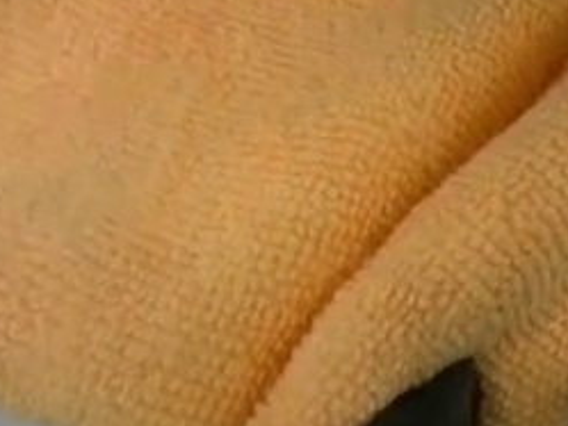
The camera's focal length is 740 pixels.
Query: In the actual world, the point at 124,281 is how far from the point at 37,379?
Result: Looks like 1.8 centimetres.
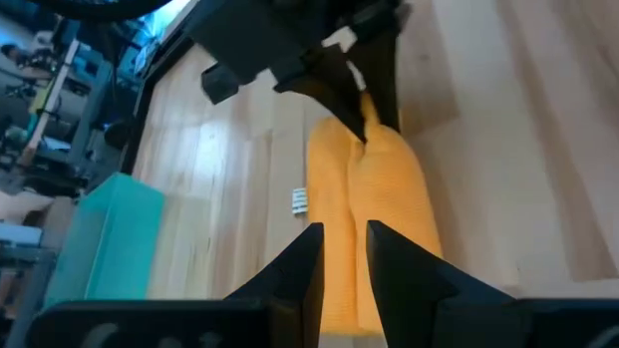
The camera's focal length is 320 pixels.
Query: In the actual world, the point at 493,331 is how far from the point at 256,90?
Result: Looks like 37.4 centimetres.
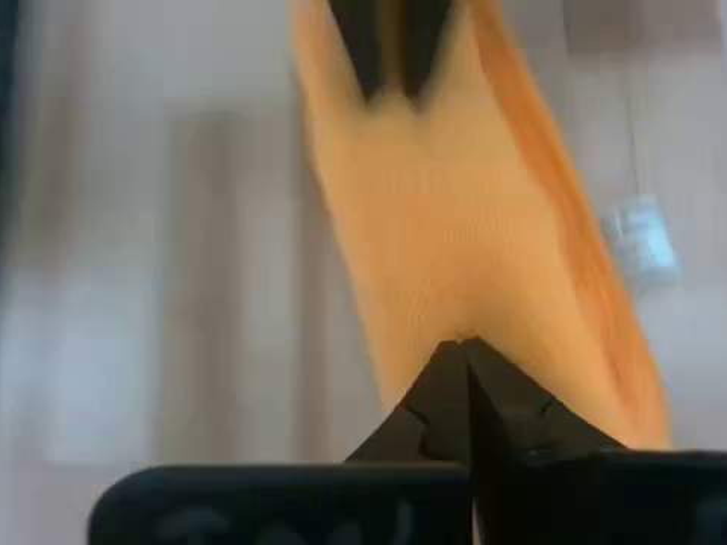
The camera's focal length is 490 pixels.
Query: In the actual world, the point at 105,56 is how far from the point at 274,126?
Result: Looks like 7.3 centimetres.
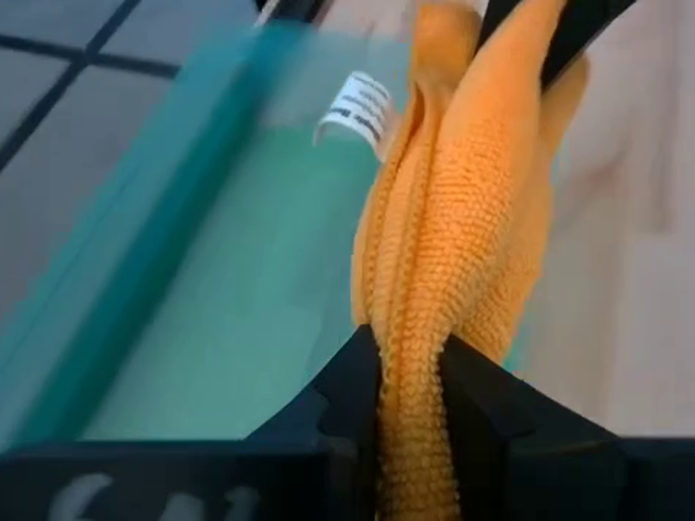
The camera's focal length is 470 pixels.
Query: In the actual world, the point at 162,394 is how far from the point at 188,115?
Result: Looks like 14.1 centimetres.
